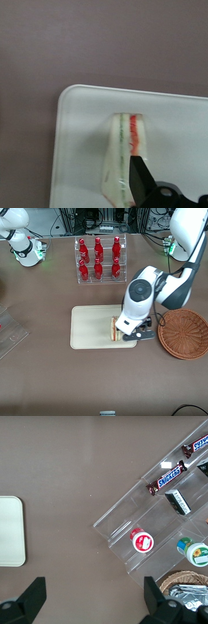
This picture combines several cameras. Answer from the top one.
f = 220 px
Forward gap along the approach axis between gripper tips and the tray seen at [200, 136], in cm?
20 cm.
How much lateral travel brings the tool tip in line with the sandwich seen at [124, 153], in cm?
7 cm to the right.
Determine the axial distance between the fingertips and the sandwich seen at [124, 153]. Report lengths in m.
0.15 m.
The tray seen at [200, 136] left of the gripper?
Nope.
